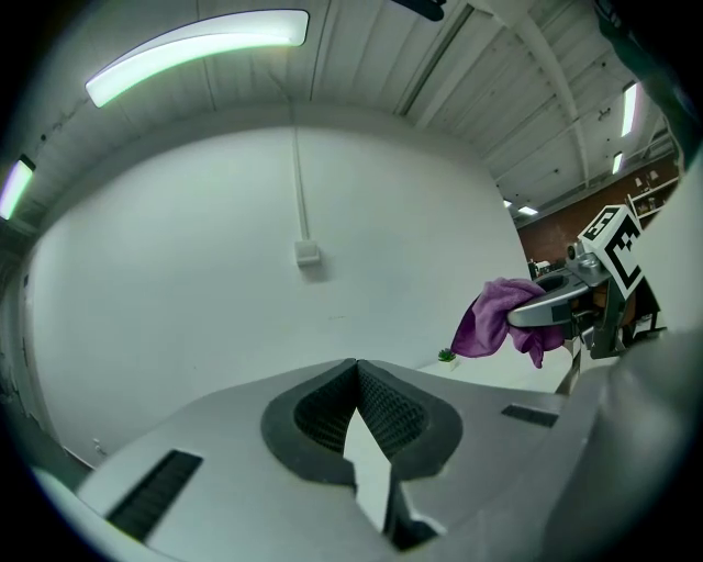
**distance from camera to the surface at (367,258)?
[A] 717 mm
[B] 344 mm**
A

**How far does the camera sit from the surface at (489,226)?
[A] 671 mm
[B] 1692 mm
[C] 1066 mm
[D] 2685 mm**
C

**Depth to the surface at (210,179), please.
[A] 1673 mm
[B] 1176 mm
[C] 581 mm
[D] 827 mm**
C

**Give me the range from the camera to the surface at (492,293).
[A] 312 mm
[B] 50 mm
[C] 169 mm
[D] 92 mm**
C

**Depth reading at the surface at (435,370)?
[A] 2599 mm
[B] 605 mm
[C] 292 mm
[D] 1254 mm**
B

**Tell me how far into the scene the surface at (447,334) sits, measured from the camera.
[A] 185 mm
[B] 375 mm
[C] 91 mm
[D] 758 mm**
D

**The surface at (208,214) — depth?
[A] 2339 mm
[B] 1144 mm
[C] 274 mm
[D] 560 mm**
D

